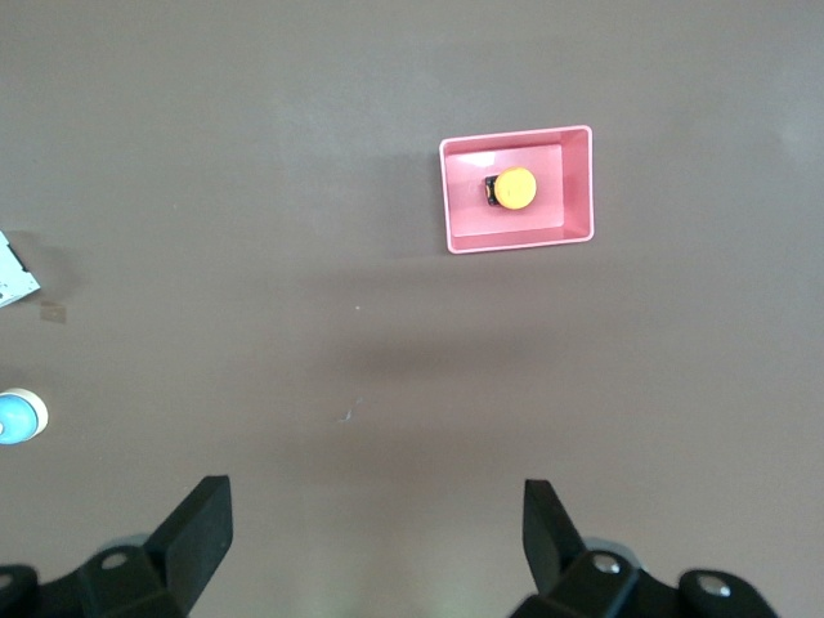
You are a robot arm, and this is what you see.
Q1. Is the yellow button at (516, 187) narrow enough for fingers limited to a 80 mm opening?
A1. yes

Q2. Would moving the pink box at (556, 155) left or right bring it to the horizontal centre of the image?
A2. left

